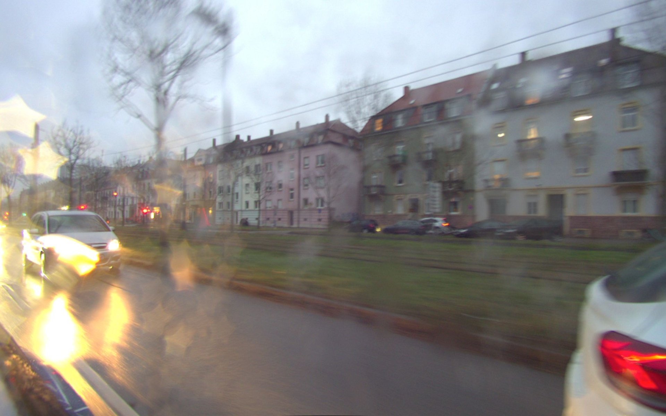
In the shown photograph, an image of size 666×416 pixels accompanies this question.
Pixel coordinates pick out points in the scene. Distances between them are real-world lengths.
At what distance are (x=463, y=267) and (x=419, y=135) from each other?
33369 millimetres

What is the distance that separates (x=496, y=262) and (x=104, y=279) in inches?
429

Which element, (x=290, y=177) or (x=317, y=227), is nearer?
(x=317, y=227)

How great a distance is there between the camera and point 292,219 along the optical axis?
179 ft

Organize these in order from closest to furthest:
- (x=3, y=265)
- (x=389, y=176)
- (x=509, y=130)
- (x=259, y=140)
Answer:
(x=3, y=265) < (x=509, y=130) < (x=389, y=176) < (x=259, y=140)

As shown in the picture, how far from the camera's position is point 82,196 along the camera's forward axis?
363 inches

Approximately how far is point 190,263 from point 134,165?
4443 cm

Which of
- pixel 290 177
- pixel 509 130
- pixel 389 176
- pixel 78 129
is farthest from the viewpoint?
pixel 290 177

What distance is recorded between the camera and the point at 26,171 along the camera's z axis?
28881mm

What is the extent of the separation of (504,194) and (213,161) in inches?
2194

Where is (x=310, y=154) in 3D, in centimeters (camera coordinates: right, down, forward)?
(-254, -777, 5229)

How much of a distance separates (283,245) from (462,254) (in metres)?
8.15

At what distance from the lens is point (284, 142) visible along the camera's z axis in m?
56.7

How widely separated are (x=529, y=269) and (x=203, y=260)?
8748mm

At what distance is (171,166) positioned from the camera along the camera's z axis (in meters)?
39.4

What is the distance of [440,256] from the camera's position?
12011mm

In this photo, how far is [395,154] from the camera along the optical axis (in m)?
42.7

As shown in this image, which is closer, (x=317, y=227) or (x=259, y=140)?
(x=317, y=227)

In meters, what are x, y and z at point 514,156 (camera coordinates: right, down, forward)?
(18.15, -4.76, 33.63)

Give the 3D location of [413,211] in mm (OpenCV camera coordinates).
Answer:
(10472, 608, 42087)

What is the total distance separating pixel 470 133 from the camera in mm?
36554

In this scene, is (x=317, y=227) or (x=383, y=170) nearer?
(x=383, y=170)

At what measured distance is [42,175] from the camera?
30096mm
